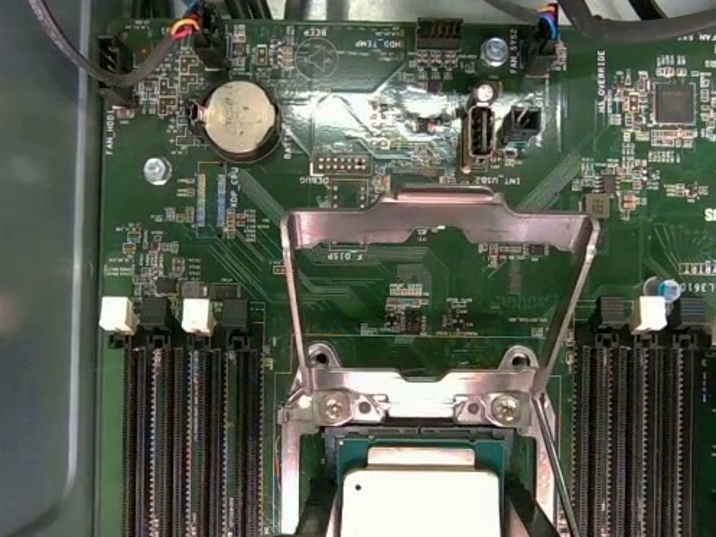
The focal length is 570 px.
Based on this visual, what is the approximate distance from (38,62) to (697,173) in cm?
17.4

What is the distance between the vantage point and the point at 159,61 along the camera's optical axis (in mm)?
152

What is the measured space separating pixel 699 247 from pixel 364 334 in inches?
3.86

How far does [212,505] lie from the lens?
156 millimetres

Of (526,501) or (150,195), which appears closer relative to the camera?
(526,501)

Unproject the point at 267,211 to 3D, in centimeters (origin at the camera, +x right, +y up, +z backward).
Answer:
(-2.5, 1.6, -16.3)

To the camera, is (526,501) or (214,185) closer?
(526,501)

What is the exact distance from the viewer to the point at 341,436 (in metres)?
0.153

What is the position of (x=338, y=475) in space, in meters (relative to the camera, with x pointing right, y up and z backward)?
(-0.005, -0.055, -0.150)

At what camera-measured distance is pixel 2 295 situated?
0.127m

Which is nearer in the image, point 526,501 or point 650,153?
point 526,501

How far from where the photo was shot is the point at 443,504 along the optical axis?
0.143 m

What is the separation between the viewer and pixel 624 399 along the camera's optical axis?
5.96 inches

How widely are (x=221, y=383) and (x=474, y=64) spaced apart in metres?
0.114

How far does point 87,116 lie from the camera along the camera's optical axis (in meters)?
0.162

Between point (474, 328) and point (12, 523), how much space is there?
121 mm

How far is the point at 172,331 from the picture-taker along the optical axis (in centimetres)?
15.1

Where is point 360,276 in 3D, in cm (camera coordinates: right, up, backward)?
(0.1, -0.2, -16.1)

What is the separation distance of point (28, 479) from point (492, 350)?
0.121 metres

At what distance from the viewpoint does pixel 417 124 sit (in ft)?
0.536

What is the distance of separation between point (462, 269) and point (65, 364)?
0.357 feet
